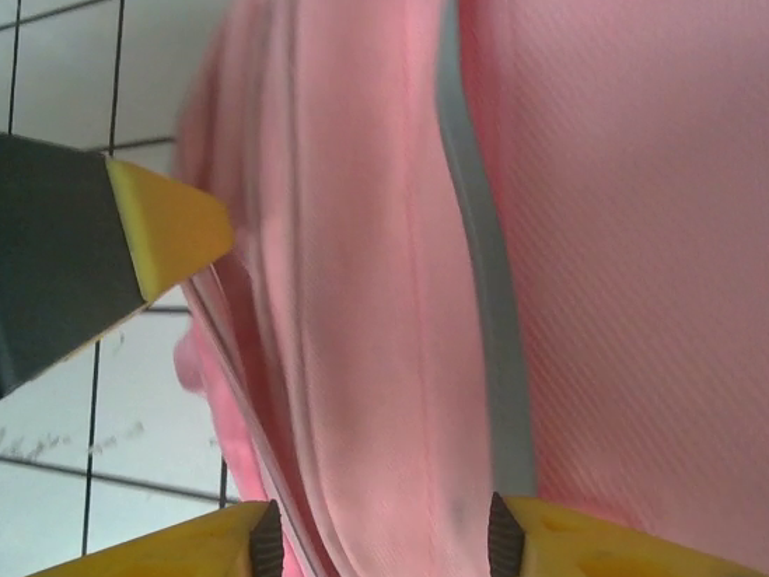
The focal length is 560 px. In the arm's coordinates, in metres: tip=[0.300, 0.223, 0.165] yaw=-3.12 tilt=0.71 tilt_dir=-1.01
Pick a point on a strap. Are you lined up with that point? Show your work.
Strap: at (499, 318)
Spot straight below the gripper: (470, 479)
Gap right in the image ≈ 0.011 m
Gap up in the image ≈ 0.041 m
Image right, in the arm's axes = (cos(yaw), sin(yaw)) = (cos(-3.12), sin(-3.12)) = (-1.000, -0.022)
Image up, in the arm's axes = (-sin(yaw), cos(yaw)) = (0.022, -1.000)
Move = gap right × image right + gap up × image up = 0.011 × (-1.000, -0.022) + 0.041 × (0.022, -1.000) = (-0.010, -0.041) m
New position = tip + move = (0.300, 0.223) + (-0.010, -0.041) = (0.290, 0.182) m
Length of the move = √((-0.010)² + (-0.041)²) = 0.042 m
Lined up (within 0.02 m)? 0.042 ≥ 0.02, so no
